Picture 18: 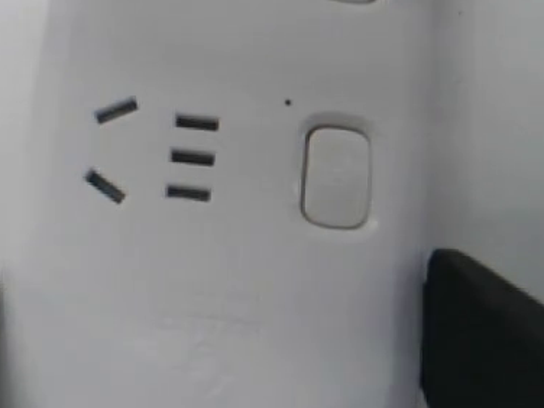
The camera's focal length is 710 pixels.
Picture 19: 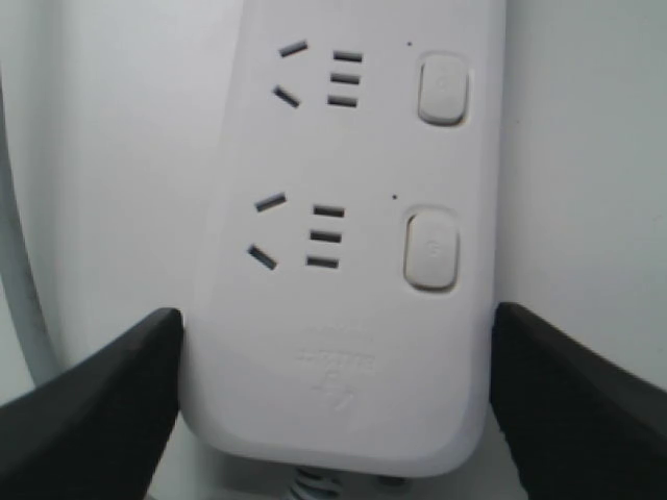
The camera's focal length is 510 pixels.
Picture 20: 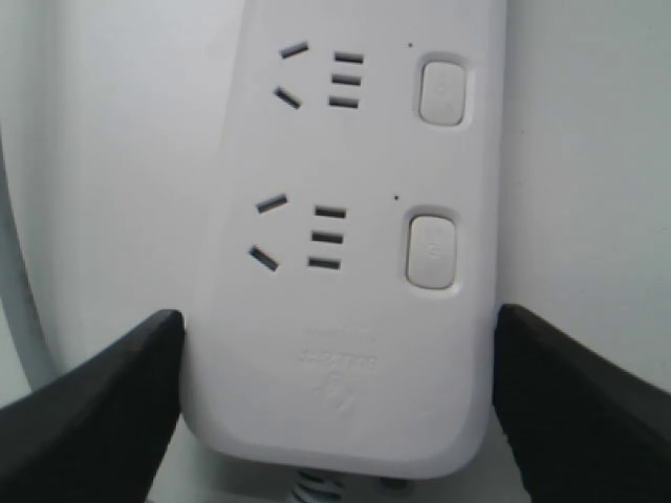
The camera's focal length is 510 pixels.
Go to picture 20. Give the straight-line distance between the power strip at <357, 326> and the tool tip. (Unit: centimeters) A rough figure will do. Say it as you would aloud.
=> One centimetre
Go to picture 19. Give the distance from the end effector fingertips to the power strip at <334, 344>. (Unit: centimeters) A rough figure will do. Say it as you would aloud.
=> One centimetre
